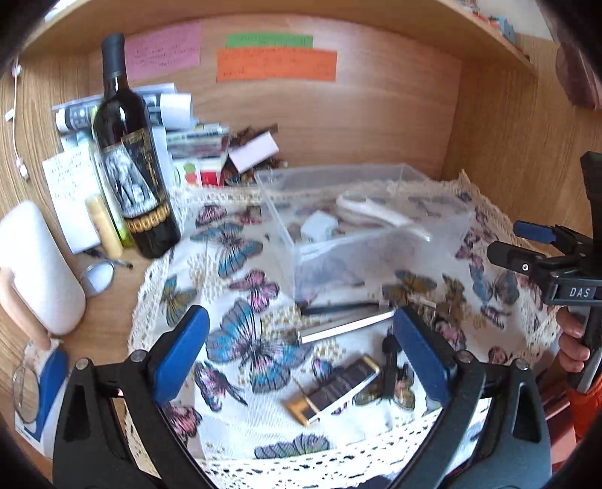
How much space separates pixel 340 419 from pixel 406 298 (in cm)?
14.3

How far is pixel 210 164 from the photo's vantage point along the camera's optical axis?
28.7cm

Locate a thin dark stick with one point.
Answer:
(338, 309)

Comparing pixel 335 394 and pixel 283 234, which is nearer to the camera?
pixel 335 394

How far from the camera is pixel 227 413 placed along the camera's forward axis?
129mm

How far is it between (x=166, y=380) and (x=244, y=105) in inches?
15.70

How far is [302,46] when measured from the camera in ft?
0.934

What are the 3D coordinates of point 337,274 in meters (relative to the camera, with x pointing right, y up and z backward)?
(0.033, -0.029, -0.213)

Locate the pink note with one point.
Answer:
(162,49)

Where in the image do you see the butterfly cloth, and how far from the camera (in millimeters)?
(240, 338), 184 millimeters

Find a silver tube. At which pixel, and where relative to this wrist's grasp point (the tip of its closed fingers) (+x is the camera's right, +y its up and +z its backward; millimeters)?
(346, 325), offset (40, -39, -64)

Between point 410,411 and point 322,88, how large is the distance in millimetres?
461

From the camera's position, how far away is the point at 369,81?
34.4cm

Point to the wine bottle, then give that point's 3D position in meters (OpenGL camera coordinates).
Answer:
[131, 165], at (-0.177, 0.080, -0.183)

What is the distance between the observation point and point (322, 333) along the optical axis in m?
0.189

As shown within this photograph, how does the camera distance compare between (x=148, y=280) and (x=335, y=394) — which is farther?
(x=148, y=280)

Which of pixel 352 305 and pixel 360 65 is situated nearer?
pixel 352 305

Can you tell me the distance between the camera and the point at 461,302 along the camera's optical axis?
0.717 feet

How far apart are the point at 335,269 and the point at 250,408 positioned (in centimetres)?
13.9

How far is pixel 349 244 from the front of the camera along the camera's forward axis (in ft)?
0.616

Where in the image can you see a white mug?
(41, 271)

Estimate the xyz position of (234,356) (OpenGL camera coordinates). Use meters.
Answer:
(-0.056, -0.095, -0.170)

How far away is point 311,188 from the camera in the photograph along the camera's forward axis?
0.346 meters
